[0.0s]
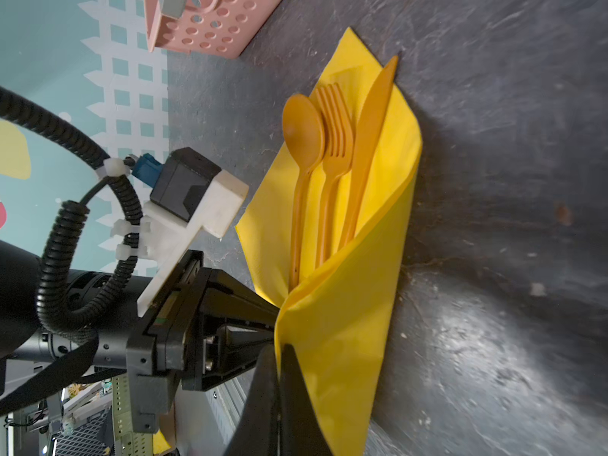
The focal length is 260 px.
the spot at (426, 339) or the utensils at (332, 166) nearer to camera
The spot at (426, 339).

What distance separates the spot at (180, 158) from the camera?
0.129 metres.

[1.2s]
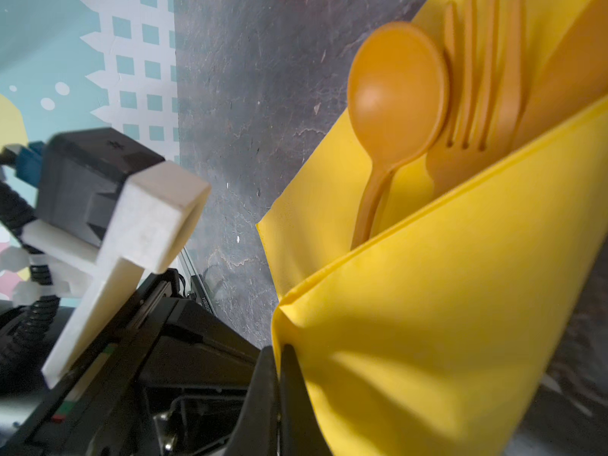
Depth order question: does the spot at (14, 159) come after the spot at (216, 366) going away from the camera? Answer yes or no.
No.

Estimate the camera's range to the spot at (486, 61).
0.078 metres.

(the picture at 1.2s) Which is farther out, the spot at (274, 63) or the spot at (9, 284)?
The spot at (9, 284).

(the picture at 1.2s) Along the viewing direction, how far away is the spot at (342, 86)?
0.127 metres.

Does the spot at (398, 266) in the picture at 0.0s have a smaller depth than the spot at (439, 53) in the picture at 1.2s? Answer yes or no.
No.

